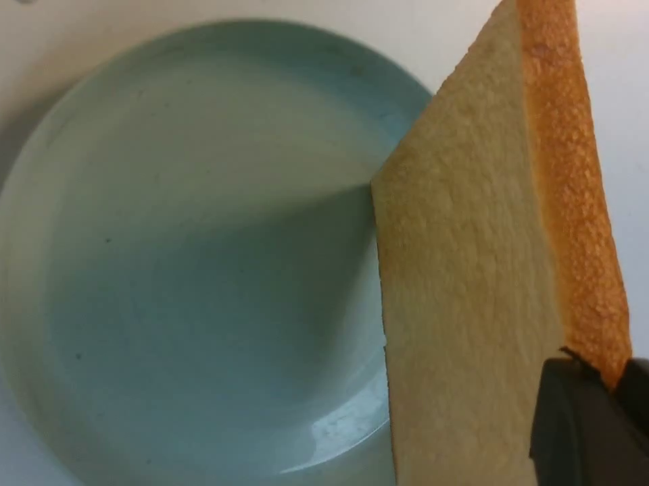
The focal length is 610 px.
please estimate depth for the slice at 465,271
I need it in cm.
15.8
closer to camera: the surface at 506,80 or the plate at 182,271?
surface at 506,80
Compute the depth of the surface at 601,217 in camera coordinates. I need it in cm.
11.8
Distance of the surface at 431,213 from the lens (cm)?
18.2
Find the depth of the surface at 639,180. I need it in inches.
12.3
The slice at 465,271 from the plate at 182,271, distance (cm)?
10.5
